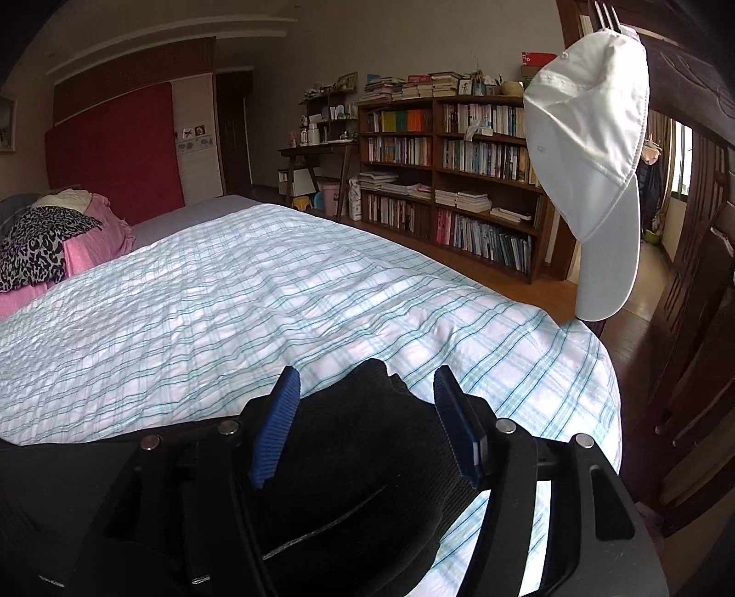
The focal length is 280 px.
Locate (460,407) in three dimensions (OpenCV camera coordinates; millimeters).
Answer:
(30, 34, 81)

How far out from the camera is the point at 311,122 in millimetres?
2734

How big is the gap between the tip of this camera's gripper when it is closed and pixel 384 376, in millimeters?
54

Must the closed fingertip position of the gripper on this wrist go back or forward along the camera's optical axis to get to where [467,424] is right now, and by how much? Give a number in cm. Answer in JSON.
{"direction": "back", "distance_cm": 5.6}

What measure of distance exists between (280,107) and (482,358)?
14.466 feet

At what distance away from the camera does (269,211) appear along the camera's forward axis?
0.66 meters

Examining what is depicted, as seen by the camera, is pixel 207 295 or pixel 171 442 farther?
pixel 207 295

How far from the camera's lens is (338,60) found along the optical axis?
2203 mm

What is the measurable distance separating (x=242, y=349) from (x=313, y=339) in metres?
0.08

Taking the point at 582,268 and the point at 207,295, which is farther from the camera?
the point at 207,295

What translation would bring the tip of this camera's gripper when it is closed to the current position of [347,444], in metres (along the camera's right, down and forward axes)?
(-0.010, 0.040, 0.007)

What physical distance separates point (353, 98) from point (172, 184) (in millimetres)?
2294

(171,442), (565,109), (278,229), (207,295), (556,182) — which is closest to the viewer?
(171,442)

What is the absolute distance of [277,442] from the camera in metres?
0.08

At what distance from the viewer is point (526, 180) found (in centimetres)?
135.7

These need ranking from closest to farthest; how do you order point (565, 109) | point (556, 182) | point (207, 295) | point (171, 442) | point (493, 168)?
point (171, 442) < point (565, 109) < point (556, 182) < point (207, 295) < point (493, 168)

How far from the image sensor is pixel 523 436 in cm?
6.5

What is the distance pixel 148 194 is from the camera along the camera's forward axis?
2.41 meters

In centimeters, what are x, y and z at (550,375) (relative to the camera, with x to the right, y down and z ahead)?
(13.5, 5.5, 16.9)

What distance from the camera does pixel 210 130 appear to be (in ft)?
9.54

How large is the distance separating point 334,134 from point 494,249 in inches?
80.51

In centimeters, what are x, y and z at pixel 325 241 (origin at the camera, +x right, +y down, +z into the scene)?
(-7.0, -10.6, 49.9)

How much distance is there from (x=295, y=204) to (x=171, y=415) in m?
3.29

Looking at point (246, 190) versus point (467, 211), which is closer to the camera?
point (467, 211)

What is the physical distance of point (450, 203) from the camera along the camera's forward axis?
5.923 ft

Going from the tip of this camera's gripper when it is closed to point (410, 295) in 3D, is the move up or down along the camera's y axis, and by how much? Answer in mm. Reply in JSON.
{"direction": "up", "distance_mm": 42}

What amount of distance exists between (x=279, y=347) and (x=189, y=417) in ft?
0.35
